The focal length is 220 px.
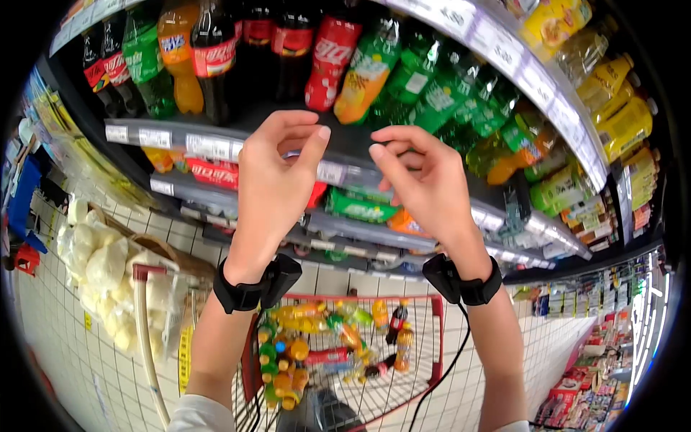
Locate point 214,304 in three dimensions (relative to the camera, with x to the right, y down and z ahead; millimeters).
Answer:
(-147, 103, 213)

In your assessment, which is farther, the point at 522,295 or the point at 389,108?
the point at 522,295

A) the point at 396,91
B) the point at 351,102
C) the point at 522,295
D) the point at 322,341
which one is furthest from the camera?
the point at 522,295

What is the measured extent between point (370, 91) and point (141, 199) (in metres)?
0.814

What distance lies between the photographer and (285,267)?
0.770 feet

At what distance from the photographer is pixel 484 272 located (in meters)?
0.187

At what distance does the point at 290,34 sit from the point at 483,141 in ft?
1.397

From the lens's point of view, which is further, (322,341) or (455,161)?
(322,341)

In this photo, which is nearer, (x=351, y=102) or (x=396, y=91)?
(x=396, y=91)

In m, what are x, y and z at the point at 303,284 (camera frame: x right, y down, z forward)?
(-0.227, 0.408, 1.270)

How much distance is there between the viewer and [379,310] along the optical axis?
0.756 meters

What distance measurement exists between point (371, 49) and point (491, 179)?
16.14 inches

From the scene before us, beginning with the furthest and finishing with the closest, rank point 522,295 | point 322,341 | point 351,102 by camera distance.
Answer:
point 522,295 → point 322,341 → point 351,102

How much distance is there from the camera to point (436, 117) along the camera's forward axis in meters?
0.320

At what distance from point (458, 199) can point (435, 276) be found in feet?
0.355

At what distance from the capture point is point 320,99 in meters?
0.347

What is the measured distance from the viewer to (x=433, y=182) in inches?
7.28

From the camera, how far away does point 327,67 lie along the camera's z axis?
28.4cm

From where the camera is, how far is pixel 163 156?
46.7 centimetres

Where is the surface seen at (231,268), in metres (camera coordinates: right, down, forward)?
(-0.101, 0.049, 0.184)

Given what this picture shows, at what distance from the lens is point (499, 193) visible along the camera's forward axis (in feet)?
1.511

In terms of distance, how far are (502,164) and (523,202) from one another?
10.7cm

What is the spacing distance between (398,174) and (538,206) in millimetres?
455
